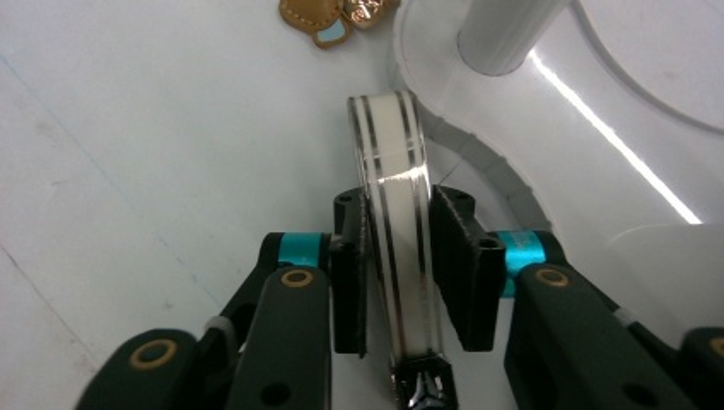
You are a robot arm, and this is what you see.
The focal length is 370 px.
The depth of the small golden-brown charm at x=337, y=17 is 0.115 m.
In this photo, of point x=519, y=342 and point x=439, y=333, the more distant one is point x=439, y=333.
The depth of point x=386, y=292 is 0.098 m.
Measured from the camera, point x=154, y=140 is 0.116 m away.
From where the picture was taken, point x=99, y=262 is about 0.111 m away.
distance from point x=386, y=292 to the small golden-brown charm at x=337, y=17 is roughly 0.084 m
